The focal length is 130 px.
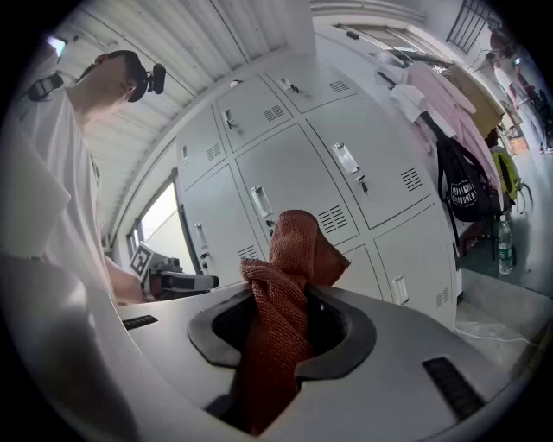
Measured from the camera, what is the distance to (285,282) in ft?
0.254

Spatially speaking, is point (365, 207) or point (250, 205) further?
point (250, 205)

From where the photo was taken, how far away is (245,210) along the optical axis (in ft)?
1.357

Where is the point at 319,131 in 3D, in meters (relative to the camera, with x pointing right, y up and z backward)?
(0.121, 0.268, -0.346)

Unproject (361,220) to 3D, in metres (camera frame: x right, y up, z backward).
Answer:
(0.210, -0.003, -0.303)

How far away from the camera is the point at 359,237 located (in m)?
0.302

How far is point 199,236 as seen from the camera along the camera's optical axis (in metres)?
0.473

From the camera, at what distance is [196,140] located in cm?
53.3

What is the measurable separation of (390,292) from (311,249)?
362 mm

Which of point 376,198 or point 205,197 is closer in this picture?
point 376,198

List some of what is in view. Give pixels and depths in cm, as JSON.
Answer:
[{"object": "locker doors", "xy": [301, 180], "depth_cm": 35.9}, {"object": "cloth", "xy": [286, 284], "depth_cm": 7.7}]

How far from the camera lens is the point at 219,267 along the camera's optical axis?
437mm

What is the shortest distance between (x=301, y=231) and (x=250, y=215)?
328 millimetres

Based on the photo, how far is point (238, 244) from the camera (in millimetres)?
417

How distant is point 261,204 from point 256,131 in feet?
0.910

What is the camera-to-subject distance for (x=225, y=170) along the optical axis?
0.454m

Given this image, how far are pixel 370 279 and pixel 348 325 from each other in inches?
13.08

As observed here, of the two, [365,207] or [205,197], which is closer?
[365,207]
